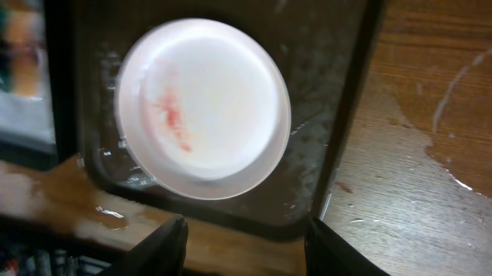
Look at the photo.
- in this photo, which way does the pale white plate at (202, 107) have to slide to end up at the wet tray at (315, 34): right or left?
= right
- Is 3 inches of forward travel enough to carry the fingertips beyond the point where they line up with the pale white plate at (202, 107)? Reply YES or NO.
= NO
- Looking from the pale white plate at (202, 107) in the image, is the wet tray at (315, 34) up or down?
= up
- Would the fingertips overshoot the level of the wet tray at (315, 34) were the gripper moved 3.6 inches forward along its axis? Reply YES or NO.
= NO
